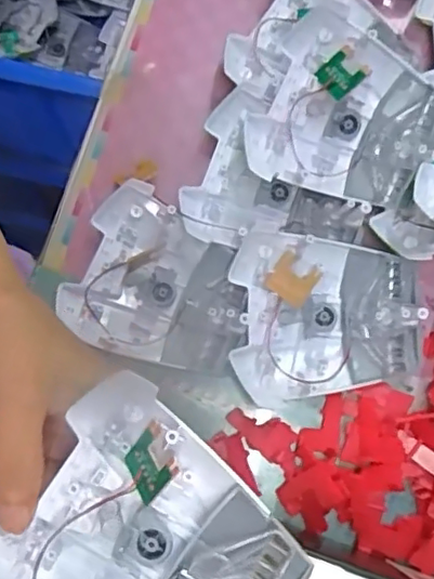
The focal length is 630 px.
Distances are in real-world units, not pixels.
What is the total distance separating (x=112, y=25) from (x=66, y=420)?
60.2cm

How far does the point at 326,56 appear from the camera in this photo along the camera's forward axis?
1.222ft

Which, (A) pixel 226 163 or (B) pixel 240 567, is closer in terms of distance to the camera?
(B) pixel 240 567

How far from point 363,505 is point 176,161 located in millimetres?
234

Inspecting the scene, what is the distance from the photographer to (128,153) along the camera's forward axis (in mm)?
401

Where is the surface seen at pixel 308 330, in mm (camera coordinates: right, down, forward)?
(53, 24, 367)

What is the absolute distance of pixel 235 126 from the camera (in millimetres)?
390

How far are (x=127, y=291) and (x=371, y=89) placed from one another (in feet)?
0.62

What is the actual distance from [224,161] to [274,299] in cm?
9.2

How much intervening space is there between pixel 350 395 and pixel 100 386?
17.3 centimetres

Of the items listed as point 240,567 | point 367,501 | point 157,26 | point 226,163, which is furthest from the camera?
point 157,26

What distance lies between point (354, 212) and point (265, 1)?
16.2 cm

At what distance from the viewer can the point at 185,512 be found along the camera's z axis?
0.813ft

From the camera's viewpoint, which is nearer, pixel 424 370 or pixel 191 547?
pixel 191 547

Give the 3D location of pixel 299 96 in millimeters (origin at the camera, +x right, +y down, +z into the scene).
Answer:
(47, -112, 373)

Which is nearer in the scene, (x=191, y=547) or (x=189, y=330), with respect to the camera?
(x=191, y=547)

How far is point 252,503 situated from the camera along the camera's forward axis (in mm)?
237

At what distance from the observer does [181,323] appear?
0.37m

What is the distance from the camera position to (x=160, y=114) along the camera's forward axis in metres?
0.41

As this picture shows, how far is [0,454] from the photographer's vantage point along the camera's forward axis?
234 millimetres

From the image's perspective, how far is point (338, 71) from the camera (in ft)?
1.21

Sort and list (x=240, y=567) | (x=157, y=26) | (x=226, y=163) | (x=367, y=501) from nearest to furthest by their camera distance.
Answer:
(x=240, y=567), (x=367, y=501), (x=226, y=163), (x=157, y=26)

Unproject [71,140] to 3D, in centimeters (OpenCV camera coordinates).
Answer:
(-14.2, -14.6, 61.2)
